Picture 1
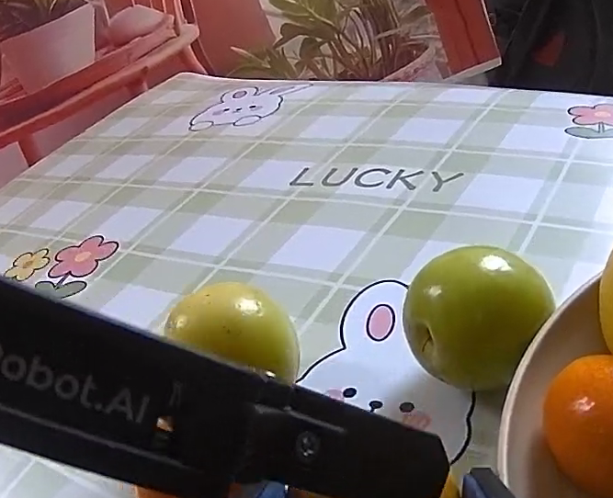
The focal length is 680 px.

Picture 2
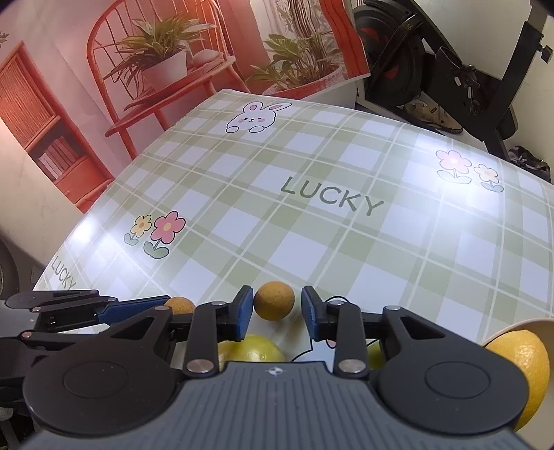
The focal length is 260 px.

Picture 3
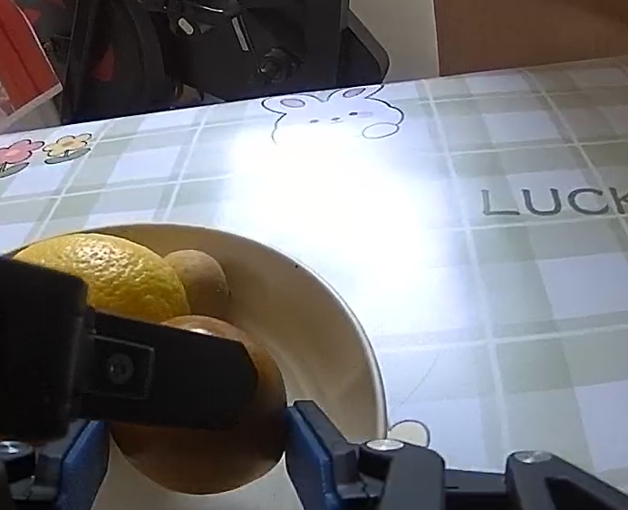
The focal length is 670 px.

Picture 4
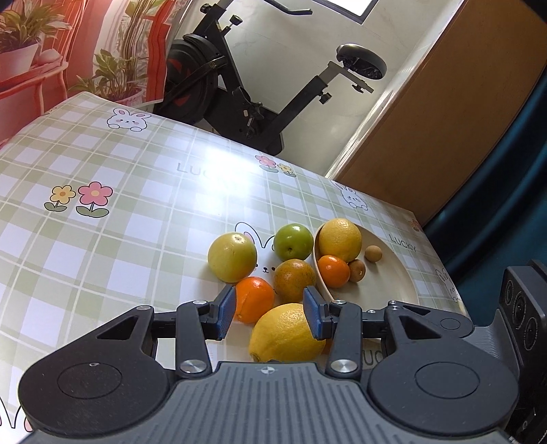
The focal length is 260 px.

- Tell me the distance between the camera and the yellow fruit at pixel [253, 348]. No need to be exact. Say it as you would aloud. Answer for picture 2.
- One hundred twenty-one millimetres
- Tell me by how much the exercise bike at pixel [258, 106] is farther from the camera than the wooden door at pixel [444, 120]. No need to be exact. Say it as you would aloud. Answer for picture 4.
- Two hundred ninety-five millimetres
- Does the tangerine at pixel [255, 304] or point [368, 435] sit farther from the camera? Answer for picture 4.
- The tangerine at pixel [255, 304]
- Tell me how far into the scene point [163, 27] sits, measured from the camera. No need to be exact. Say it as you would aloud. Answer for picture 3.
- One thousand ninety-one millimetres
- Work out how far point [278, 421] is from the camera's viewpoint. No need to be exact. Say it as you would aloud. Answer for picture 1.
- One hundred six millimetres
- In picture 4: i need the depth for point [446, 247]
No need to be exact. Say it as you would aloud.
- Six hundred nine millimetres
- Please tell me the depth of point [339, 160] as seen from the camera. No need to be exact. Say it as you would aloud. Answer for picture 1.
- Three hundred seventy-one millimetres
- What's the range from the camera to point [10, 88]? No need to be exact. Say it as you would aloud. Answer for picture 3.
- One thousand eighty-nine millimetres
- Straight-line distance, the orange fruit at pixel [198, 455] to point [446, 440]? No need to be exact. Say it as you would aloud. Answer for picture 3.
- Eighty-seven millimetres
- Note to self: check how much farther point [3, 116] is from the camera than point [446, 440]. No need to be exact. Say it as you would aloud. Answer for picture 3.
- Eight hundred ninety-eight millimetres
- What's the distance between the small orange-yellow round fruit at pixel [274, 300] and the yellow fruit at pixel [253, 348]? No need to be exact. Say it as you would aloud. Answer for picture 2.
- Thirty millimetres
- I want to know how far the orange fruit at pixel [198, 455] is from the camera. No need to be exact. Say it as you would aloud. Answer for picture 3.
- One hundred twenty-one millimetres
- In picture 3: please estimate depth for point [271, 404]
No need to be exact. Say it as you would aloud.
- One hundred twenty-six millimetres
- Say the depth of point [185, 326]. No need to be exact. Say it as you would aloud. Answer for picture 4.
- Eighty-one millimetres
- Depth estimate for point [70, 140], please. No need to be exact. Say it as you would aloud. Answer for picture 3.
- Three hundred eighty-two millimetres
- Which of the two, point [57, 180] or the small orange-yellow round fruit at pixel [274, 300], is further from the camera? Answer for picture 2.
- Point [57, 180]
